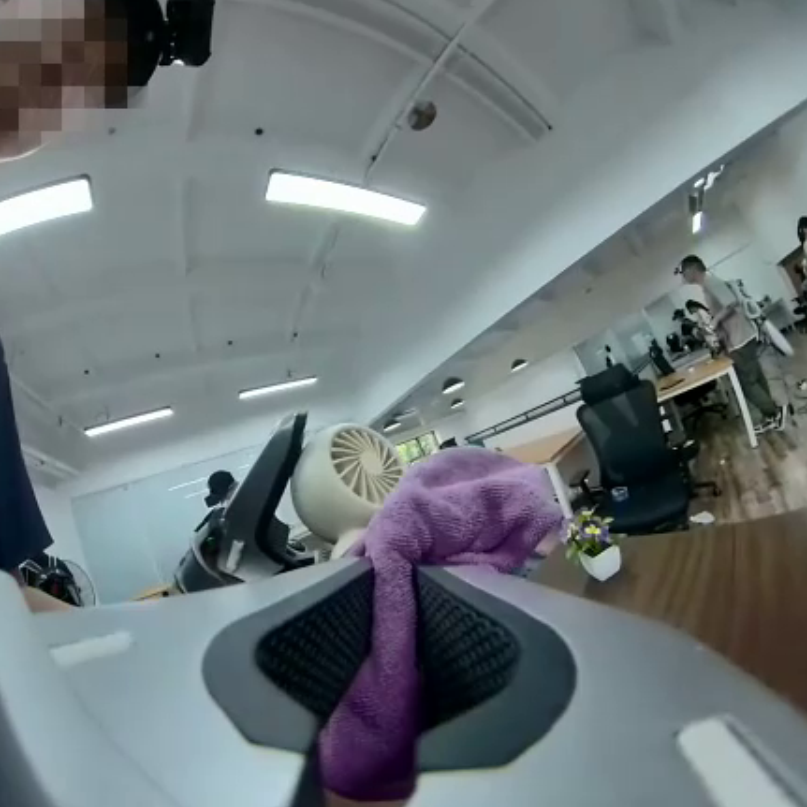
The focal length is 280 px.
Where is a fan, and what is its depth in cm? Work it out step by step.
Location: (347, 470)
Edge pixels: (306, 526), (376, 430)
Apparent span = √((376 - 306)² + (526 - 430)²) = 119 px
Physical span ≈ 7.2 cm
Distance from the camera = focal length · physical span / apparent span = 280 · 7.2 / 119 = 16.9 cm
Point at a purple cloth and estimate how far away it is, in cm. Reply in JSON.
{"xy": [467, 508], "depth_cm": 11.1}
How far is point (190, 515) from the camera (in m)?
3.865
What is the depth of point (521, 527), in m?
0.114
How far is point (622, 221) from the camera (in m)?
1.681
